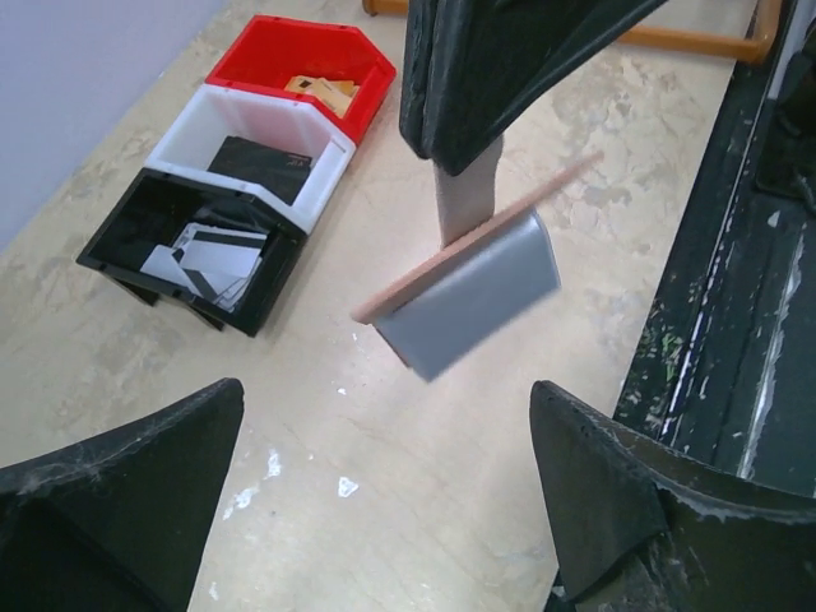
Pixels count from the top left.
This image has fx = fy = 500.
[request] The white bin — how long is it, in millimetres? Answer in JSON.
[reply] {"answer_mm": 190}
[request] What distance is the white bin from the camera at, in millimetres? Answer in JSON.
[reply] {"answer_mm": 568}
